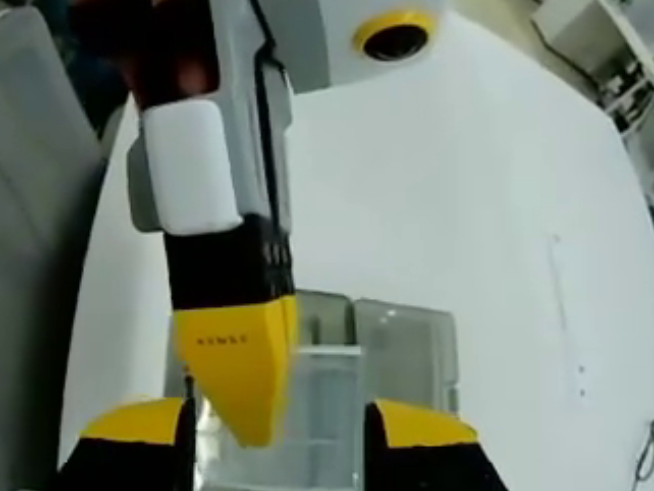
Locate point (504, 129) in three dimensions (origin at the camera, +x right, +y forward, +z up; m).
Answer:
(0.288, 0.634, 0.180)

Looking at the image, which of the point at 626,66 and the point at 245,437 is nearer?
the point at 245,437

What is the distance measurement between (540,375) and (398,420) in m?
0.457

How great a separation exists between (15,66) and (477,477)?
27.8 cm

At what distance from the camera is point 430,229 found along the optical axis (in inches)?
18.09

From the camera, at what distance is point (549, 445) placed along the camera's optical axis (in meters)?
0.433

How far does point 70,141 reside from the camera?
10.41 inches

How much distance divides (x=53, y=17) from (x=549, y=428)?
1079 millimetres

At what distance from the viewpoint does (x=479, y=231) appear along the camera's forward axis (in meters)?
0.502

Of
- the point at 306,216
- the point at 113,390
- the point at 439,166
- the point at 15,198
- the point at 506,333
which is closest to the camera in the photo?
the point at 15,198

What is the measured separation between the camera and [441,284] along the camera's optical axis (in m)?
0.437

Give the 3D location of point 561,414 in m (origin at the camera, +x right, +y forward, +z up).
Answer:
(0.301, 0.461, -0.218)

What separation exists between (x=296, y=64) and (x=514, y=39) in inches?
136.00

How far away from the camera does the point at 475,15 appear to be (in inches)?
104.91

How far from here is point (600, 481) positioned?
461mm

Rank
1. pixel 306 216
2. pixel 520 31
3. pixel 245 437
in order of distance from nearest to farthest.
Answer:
pixel 245 437 → pixel 306 216 → pixel 520 31

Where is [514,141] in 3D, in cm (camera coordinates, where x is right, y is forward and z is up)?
(30.6, 63.6, 16.0)

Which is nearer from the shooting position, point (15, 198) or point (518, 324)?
point (15, 198)

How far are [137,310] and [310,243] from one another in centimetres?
16.0

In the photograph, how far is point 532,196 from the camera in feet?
1.963

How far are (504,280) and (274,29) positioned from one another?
1.478 feet

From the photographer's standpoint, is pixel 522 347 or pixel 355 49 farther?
pixel 522 347

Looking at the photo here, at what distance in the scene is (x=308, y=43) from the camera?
12.9cm
